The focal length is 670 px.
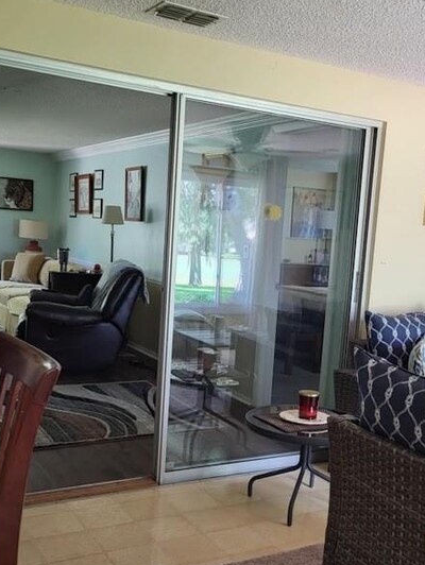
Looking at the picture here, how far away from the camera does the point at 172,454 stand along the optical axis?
3.59 m

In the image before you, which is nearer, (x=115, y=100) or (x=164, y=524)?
(x=164, y=524)

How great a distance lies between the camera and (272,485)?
355cm

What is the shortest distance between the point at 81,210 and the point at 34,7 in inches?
234

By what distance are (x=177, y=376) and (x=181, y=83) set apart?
1472 mm

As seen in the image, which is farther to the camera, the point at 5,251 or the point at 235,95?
the point at 5,251

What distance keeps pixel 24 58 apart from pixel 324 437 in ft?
6.81

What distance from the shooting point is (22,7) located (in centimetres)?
294

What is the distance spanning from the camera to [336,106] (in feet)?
12.2

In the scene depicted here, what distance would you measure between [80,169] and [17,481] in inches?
312

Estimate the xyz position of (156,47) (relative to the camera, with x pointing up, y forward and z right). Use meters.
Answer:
(1.09, 3.22, -0.25)

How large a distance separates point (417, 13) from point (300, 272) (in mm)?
1590

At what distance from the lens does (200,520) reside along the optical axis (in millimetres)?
3056

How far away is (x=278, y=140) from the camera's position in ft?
12.1

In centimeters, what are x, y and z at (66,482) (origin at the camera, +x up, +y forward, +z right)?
(-102, 342, -74)

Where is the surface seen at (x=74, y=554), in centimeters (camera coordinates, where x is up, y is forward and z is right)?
(-110, 269, -55)

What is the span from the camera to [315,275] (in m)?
3.95

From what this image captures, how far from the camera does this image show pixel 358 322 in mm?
3983

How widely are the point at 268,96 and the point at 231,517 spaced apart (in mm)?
2118

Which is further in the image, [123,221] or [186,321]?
[123,221]

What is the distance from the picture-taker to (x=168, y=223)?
3426 millimetres

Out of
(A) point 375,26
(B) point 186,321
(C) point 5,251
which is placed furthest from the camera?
(C) point 5,251

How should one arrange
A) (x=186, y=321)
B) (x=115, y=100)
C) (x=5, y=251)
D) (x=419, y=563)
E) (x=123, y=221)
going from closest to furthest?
(x=419, y=563), (x=186, y=321), (x=115, y=100), (x=123, y=221), (x=5, y=251)
